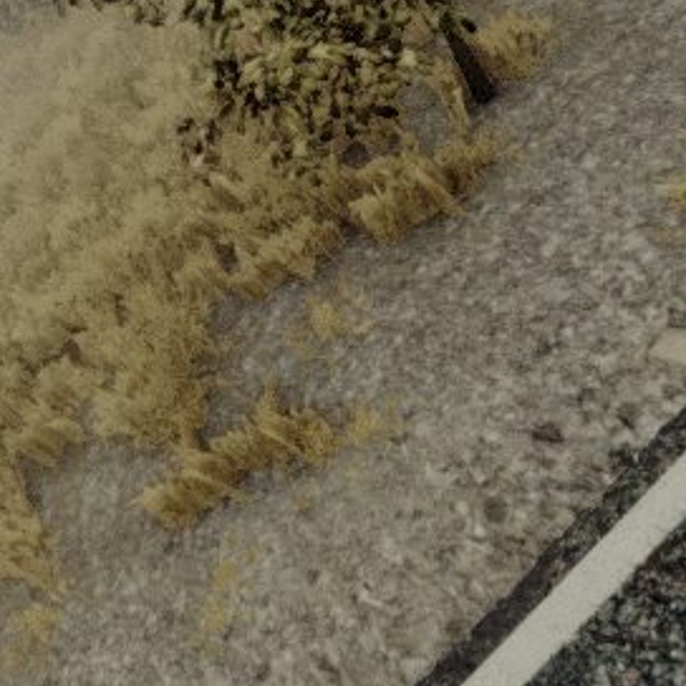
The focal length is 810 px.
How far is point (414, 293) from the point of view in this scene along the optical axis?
4728mm

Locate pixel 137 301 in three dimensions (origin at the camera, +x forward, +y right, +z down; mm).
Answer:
(5579, -1492, -303)

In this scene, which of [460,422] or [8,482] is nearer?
[460,422]

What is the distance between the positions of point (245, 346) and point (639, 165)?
95.0 inches

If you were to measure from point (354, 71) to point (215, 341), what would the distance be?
82.8 inches

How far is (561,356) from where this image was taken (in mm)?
4043

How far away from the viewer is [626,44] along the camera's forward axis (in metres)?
5.11

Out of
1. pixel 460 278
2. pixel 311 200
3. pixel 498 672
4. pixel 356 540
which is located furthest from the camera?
pixel 311 200

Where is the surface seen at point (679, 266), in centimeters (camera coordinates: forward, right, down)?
(403, 146, -36)

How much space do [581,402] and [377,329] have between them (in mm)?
1257

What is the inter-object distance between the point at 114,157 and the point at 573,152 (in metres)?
4.46

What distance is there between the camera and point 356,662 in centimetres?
358

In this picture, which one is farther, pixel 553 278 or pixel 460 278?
pixel 460 278

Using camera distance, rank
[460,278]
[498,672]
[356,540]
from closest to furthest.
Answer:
[498,672]
[356,540]
[460,278]

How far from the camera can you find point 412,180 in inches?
191

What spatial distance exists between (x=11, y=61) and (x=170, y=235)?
6.57 meters

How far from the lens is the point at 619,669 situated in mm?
2998

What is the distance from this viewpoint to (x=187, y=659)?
399 cm

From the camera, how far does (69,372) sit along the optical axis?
239 inches

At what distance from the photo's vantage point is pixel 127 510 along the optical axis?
189 inches

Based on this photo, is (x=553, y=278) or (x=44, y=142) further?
(x=44, y=142)

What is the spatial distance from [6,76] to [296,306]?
853cm

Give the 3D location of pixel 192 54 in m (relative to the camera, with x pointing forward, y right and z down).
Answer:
(8.01, -1.57, -2.97)
